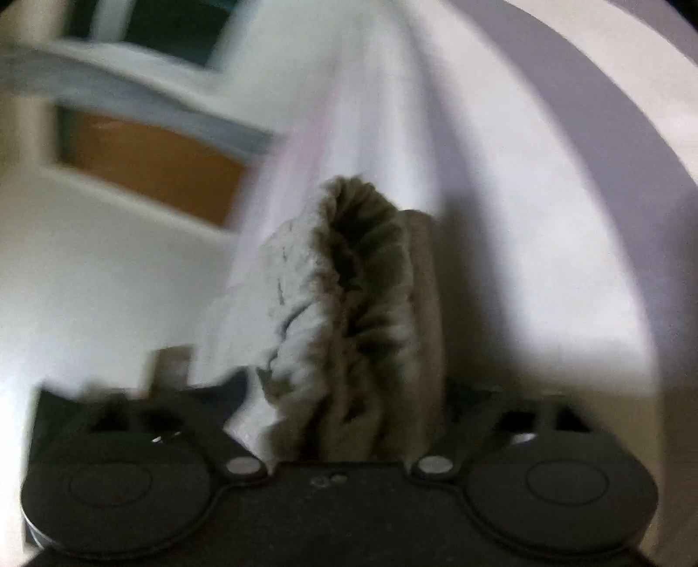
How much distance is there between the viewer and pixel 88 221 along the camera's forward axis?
5.664 ft

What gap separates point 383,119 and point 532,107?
0.22 metres

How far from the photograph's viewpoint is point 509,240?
15.6cm

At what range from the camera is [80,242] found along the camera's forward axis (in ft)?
5.46

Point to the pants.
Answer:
(362, 314)

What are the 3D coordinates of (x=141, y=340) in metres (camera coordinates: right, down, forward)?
(-1.352, 0.291, 1.801)

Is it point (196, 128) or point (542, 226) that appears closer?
point (542, 226)

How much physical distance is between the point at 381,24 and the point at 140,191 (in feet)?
6.72

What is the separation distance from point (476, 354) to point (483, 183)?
0.357 feet

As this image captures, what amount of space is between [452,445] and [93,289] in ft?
7.75

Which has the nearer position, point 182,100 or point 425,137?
point 425,137

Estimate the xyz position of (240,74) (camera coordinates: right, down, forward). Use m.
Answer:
(-0.545, -1.158, 1.305)

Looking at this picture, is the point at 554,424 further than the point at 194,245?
No

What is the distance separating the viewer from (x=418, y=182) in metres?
0.24

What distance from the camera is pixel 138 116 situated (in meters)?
1.27

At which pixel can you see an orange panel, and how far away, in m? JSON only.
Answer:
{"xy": [148, 166], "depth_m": 1.706}

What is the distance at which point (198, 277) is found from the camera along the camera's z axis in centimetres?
215.9

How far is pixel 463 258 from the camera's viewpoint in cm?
18.2

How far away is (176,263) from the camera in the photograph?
207.9 centimetres
